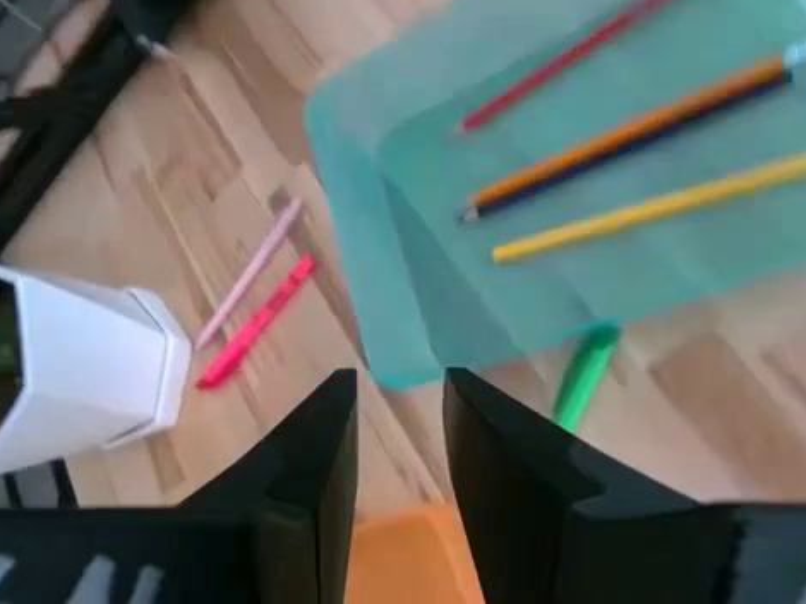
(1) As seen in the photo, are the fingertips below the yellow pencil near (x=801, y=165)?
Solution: yes
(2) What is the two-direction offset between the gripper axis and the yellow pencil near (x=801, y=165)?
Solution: right by 7.9 in; up by 0.9 in
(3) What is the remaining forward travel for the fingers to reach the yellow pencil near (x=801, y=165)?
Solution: 6.7 in
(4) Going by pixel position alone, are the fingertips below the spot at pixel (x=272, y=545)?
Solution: no
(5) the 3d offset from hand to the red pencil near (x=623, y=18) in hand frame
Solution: right by 5.5 in; up by 3.7 in; forward by 9.9 in
